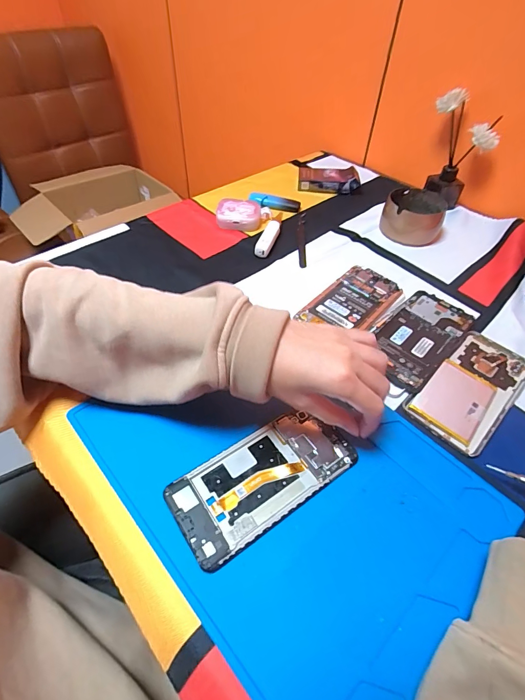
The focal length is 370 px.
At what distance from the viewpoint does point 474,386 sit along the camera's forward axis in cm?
36.8

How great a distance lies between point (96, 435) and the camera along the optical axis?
316 millimetres

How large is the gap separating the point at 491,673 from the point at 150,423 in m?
0.274

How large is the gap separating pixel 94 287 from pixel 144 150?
161.1cm

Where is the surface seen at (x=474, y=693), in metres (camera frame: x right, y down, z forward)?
(0.106, 0.171, 0.183)

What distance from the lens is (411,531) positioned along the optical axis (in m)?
0.278

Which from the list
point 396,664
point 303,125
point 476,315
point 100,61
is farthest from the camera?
point 303,125

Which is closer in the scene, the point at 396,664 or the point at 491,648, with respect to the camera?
the point at 491,648

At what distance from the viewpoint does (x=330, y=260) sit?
50.9cm

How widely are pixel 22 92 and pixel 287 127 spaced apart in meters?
0.938

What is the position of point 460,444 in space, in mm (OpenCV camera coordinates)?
(176, 84, 327)

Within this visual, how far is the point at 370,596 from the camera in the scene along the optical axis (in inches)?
9.89

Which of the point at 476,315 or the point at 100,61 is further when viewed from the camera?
the point at 100,61

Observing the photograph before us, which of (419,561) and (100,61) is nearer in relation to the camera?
(419,561)

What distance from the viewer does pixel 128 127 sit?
1.164 meters

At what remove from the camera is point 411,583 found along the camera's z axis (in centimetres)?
25.5

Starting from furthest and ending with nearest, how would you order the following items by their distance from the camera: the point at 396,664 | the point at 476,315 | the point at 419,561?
the point at 476,315 → the point at 419,561 → the point at 396,664

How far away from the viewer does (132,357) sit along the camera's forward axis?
0.951ft

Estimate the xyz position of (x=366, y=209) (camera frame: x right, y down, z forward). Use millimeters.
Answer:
(173, -233, 611)

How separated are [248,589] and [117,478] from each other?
13.1 cm

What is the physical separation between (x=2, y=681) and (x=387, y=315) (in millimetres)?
457

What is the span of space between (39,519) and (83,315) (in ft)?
1.057

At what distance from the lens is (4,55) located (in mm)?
936
